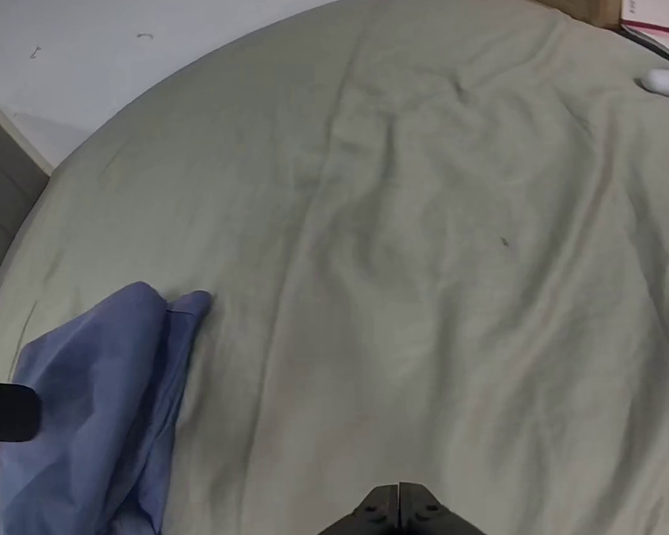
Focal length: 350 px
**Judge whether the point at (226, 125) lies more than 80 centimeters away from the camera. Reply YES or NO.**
NO

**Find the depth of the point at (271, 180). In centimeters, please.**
30.7 centimeters

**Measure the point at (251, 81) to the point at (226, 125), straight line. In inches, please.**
5.6 inches

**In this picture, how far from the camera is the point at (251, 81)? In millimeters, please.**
522 millimeters

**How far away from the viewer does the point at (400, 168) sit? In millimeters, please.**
259 millimeters

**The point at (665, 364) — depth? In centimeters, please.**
11.7 centimeters

